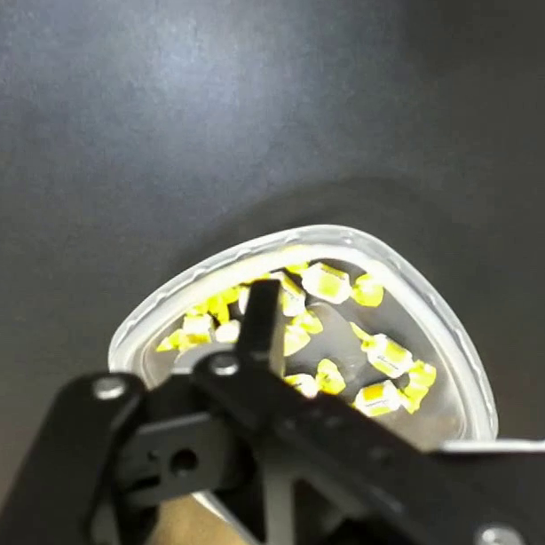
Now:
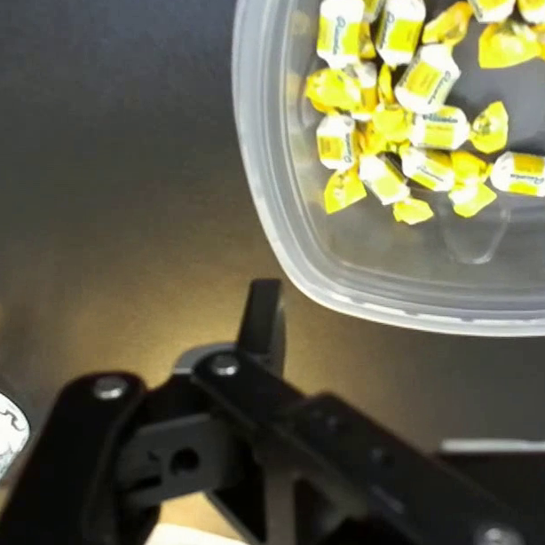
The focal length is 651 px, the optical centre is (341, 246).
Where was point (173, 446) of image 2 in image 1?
on the gripper
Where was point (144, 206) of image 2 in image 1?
hidden
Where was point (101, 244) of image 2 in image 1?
hidden
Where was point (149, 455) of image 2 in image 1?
on the gripper
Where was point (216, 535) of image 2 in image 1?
out of view
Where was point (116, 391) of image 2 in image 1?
on the gripper
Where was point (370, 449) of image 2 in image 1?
on the gripper
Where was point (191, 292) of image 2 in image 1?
hidden
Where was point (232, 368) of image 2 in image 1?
on the gripper
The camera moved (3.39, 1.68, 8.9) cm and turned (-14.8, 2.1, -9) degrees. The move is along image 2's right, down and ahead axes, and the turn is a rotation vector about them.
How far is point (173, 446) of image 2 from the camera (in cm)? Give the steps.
In image 1: it moves with the camera, so can't triangulate
Depth: about 11.3 cm
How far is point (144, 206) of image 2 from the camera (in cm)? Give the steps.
In image 1: hidden, so can't triangulate
Depth: about 32.9 cm
